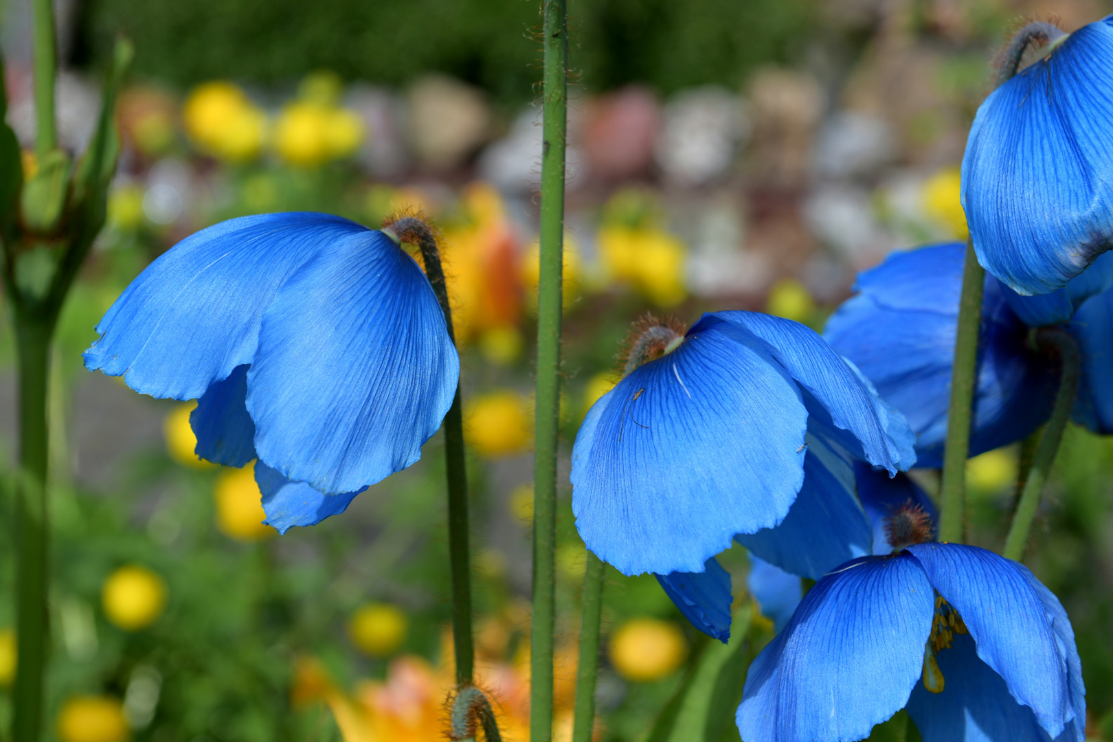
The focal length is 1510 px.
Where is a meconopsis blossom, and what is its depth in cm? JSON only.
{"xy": [288, 353], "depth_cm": 29.0}
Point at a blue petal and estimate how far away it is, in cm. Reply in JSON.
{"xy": [207, 301], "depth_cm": 30.0}
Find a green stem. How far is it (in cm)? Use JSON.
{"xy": [962, 400], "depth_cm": 33.2}
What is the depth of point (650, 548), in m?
0.284
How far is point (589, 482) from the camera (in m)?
0.295
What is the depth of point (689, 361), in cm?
30.7
